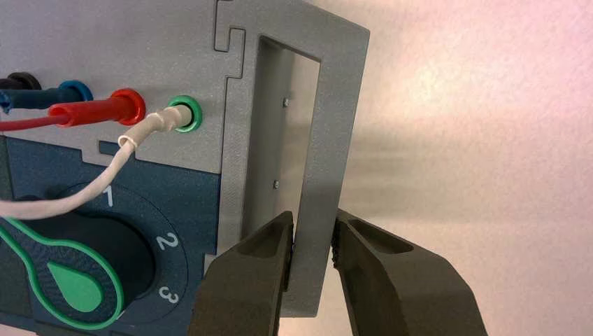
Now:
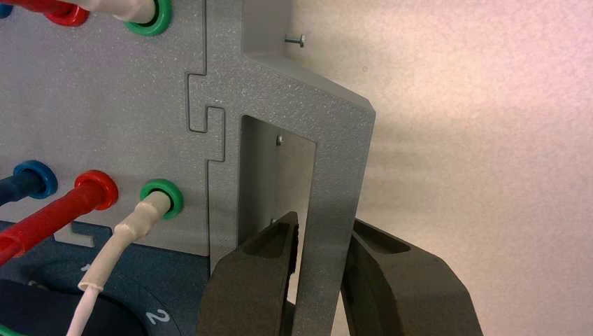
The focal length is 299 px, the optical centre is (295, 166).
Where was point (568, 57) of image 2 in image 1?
[457, 176]
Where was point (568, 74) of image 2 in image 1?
[460, 188]
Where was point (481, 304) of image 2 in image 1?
out of view
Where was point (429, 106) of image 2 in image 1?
[361, 214]
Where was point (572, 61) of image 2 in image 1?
[460, 179]
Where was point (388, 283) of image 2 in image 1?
on the gripper
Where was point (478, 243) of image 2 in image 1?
hidden
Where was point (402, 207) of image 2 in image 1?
hidden
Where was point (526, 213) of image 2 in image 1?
hidden
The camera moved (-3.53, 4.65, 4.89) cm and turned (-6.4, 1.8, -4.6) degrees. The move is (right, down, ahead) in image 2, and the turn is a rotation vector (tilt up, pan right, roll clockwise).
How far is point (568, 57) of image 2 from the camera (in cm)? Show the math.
In image 1: (457, 176)
Lens distortion: small
Corrected for the turn = (457, 176) rotated by (6.4, -1.8, 4.6) degrees = (445, 155)
Parallax in x = 445 - 568 = -123 px
Pixels from centre = 445 - 295 = 150 px
Depth = (focal length · move right - pixels from centre · move ahead) / parallax = (299 · (-3.53) - 150 · 4.89) / (-123) = (-1055.47 - 733.5) / (-123) = -1788.97 / (-123) = 14.5 cm
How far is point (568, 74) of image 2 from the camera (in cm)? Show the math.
In image 1: (460, 188)
Lens distortion: small
Corrected for the turn = (460, 188) rotated by (6.4, -1.8, 4.6) degrees = (446, 167)
Parallax in x = 446 - 568 = -122 px
Pixels from centre = 446 - 295 = 151 px
Depth = (focal length · move right - pixels from centre · move ahead) / parallax = (299 · (-3.53) - 151 · 4.89) / (-122) = (-1055.47 - 738.39) / (-122) = -1793.86 / (-122) = 14.7 cm
